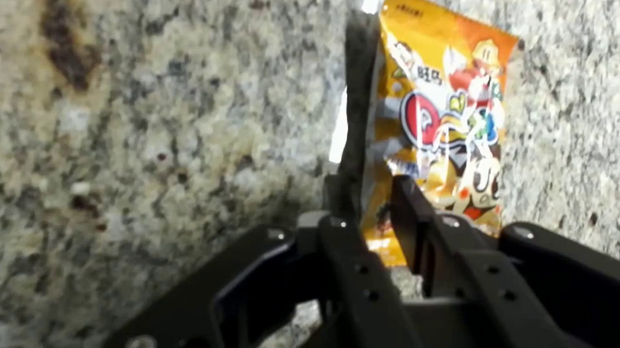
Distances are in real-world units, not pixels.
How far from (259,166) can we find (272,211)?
0.061ft

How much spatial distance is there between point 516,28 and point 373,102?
119 mm

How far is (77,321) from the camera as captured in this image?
13.6 centimetres

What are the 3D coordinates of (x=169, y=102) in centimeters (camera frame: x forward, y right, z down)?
(14.5, -4.7, -2.4)

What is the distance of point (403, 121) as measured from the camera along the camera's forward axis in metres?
0.17

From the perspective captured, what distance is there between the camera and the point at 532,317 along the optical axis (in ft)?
0.27

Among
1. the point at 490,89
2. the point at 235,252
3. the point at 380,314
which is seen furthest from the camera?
the point at 490,89

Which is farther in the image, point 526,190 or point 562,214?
point 562,214

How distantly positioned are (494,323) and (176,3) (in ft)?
0.43

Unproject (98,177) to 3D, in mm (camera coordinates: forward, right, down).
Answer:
(136, -67, 1)

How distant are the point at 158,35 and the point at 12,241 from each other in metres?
0.08

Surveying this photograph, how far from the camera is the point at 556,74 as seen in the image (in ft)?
0.85

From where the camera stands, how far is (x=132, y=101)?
0.455 feet

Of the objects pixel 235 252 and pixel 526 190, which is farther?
pixel 526 190

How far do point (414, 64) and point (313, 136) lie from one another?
48 millimetres

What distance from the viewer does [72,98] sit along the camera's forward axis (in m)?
0.13

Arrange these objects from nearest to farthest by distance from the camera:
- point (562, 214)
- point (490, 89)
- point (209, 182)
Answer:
point (209, 182) < point (490, 89) < point (562, 214)

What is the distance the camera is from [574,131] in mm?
275

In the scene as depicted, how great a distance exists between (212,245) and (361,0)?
0.12 m

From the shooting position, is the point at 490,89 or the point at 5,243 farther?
the point at 490,89

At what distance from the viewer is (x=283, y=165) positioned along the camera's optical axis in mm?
170

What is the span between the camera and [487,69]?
190 mm

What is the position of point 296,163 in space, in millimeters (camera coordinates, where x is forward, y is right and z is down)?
(173, -5, -4)
